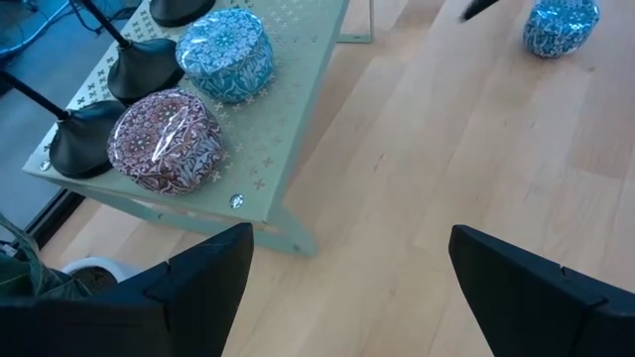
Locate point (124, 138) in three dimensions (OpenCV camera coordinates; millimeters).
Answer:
(-114, -25, 185)

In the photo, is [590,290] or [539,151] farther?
[539,151]

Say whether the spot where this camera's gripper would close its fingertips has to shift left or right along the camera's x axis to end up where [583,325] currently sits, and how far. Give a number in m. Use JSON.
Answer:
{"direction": "right", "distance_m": 0.038}

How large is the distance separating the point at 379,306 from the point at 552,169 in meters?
0.213

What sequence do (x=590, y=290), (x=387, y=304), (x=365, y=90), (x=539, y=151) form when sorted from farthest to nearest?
(x=365, y=90), (x=539, y=151), (x=387, y=304), (x=590, y=290)

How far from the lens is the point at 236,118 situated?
23.3 cm

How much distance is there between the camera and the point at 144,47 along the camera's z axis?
0.255 meters

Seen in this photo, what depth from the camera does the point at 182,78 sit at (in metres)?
0.263

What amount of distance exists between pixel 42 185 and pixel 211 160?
6.666 ft

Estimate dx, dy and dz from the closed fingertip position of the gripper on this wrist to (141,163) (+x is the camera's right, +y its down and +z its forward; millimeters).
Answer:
(-109, -29, 67)

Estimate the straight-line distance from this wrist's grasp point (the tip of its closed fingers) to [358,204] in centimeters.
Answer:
22.5

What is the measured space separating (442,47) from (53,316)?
45.4 cm

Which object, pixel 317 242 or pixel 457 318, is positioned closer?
pixel 457 318

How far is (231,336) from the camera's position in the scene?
0.979 ft

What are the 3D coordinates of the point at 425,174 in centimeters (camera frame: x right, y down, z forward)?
(10.9, -0.8, 33.3)

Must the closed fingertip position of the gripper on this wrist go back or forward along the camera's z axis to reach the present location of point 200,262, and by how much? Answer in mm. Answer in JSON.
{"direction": "back", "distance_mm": 35}

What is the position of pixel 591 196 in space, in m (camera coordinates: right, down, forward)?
(0.248, 0.014, 0.290)

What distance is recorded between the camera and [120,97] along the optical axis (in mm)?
255

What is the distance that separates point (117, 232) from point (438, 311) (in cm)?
36.1

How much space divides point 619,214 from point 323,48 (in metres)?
0.293

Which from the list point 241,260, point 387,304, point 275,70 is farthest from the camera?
point 387,304

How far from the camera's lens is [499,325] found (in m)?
0.081

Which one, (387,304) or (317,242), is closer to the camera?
(387,304)

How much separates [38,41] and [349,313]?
10.401 ft

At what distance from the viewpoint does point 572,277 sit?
69 millimetres

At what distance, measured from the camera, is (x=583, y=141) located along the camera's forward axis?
31.4 cm

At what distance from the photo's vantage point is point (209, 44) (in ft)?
0.687
